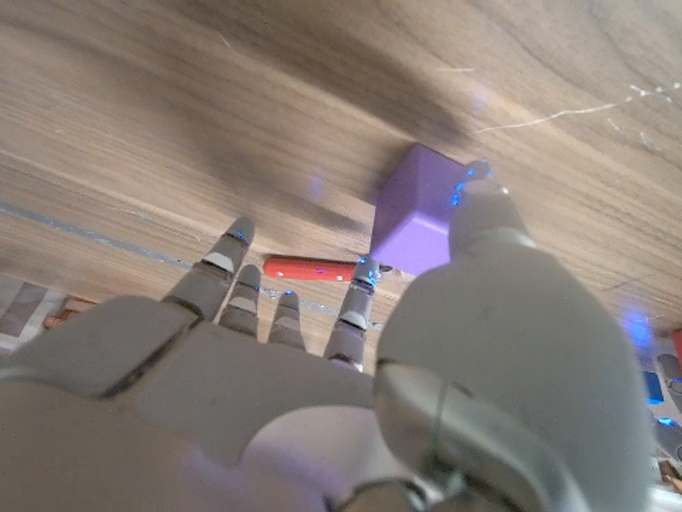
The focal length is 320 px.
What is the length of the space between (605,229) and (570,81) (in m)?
0.094

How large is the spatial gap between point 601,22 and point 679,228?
12.3 centimetres

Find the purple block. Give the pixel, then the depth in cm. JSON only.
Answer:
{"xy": [421, 225], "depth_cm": 12.7}

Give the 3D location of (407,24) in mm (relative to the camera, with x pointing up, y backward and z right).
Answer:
(75, -115, 23)

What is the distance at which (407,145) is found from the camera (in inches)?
6.10

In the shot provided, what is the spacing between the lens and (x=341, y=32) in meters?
0.120

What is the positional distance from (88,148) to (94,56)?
7.2 cm

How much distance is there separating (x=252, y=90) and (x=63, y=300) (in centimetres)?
53.4

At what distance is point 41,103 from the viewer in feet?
0.565

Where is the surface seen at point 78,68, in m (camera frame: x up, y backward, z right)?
(0.082, -0.151, -0.125)

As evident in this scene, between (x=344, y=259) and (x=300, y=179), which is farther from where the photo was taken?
(x=344, y=259)

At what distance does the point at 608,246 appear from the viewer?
18.7cm

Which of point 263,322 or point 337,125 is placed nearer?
point 337,125

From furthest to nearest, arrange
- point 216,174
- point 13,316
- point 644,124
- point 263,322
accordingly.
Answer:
point 13,316 > point 263,322 > point 216,174 > point 644,124

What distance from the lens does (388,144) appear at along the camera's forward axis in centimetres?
15.6

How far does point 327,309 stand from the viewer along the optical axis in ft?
1.099

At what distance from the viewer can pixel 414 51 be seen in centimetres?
12.2

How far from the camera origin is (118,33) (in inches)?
5.30
